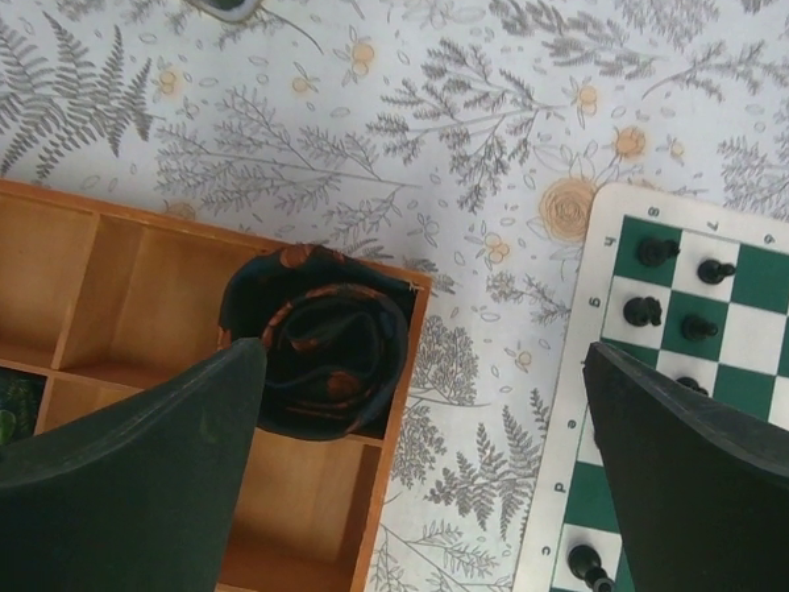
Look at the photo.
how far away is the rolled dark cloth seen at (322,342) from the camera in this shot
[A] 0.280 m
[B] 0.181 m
A
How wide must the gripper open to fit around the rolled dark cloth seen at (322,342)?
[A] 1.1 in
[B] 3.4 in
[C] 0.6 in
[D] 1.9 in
B
